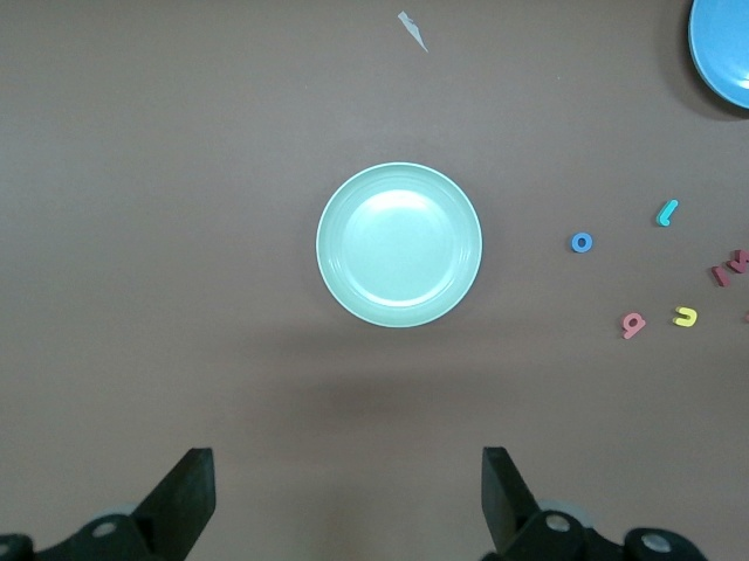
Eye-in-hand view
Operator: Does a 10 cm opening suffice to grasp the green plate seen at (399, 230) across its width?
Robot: No
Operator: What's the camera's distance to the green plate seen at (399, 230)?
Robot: 56.1 cm
